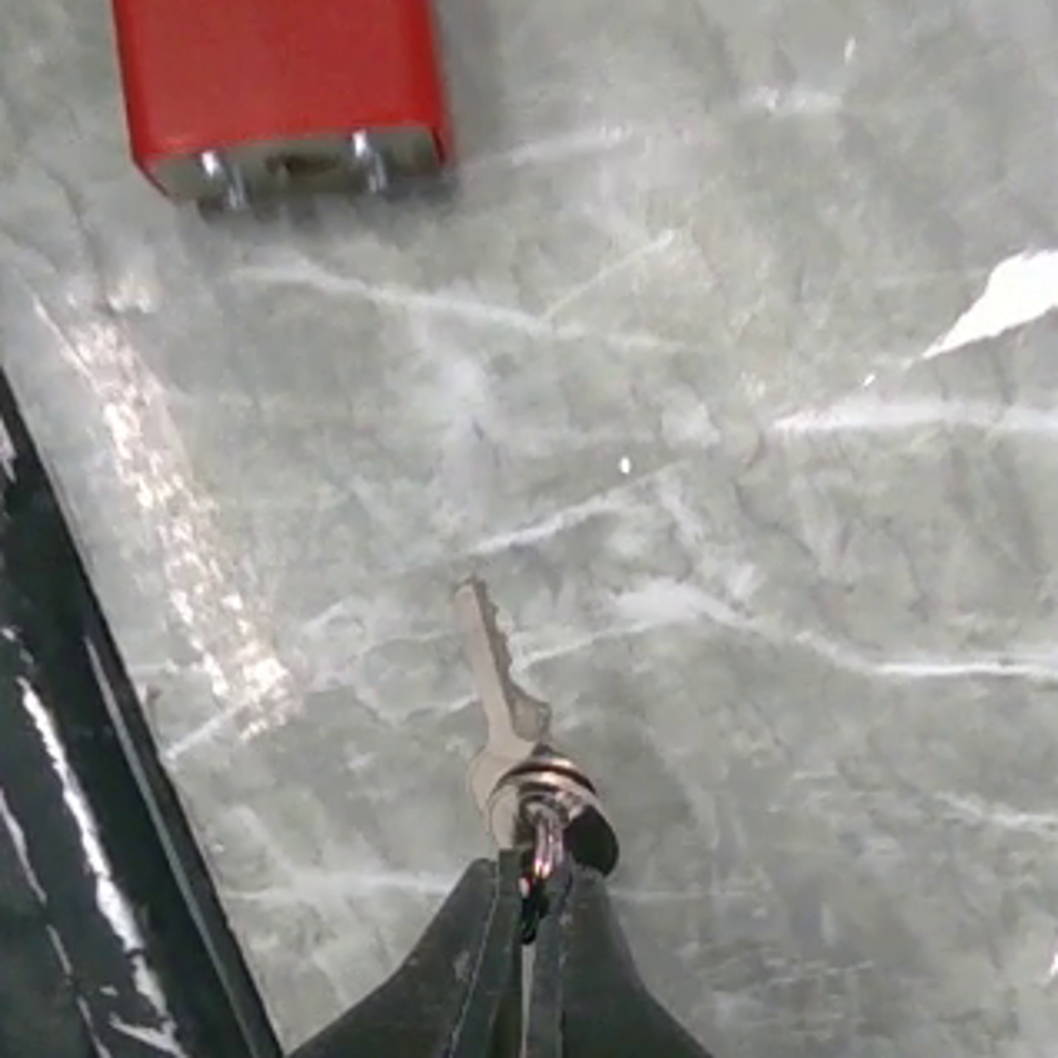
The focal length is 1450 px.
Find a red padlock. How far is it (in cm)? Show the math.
Pixel: (277, 28)
Edges: (121, 71), (435, 40)
Apparent size = √((435 - 121)² + (71 - 40)²) = 316 px
True size ≈ 3.3 cm
Distance = focal length · true size / apparent size = 1450 · 3.3 / 316 = 15.1 cm
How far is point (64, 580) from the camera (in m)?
0.173
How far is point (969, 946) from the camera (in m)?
0.166
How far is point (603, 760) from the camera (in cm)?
16.9
